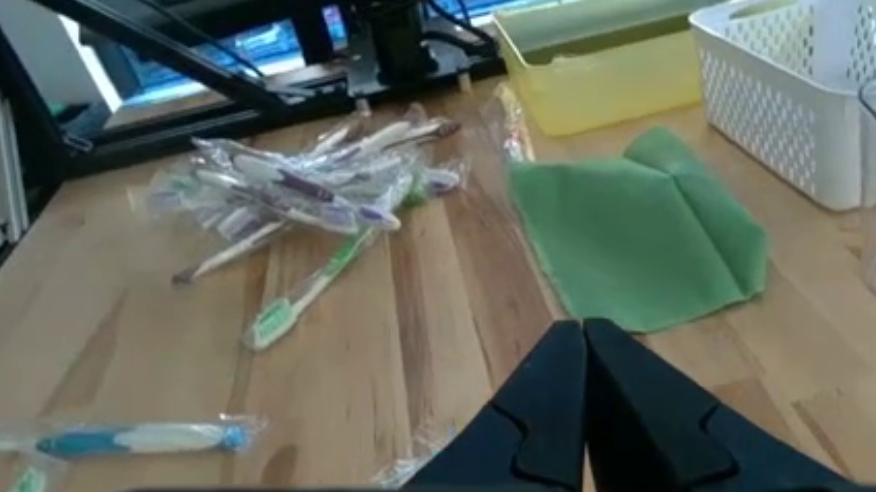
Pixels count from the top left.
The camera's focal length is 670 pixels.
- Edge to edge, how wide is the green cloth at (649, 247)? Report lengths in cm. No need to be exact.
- 12cm.
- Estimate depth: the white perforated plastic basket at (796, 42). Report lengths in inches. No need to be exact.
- 22in.
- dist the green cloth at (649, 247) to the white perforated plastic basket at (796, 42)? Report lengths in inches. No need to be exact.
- 10in.
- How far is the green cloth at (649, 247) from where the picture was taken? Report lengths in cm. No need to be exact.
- 40cm.
